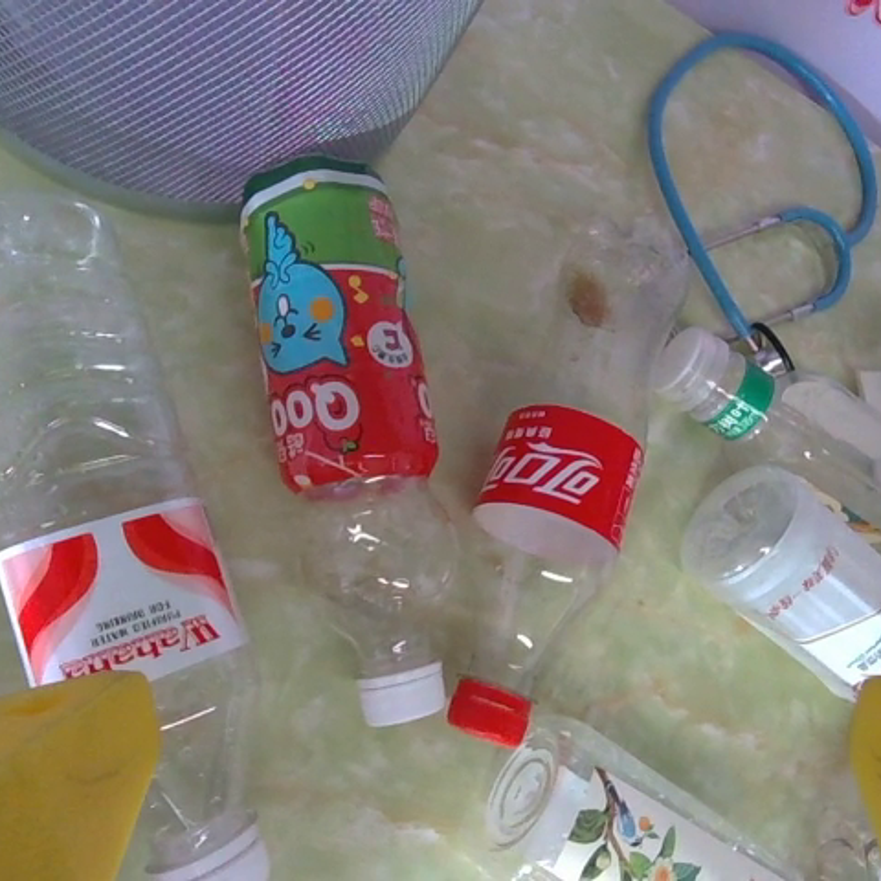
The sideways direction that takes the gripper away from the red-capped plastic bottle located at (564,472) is left.
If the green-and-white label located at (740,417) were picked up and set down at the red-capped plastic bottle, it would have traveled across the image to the left.
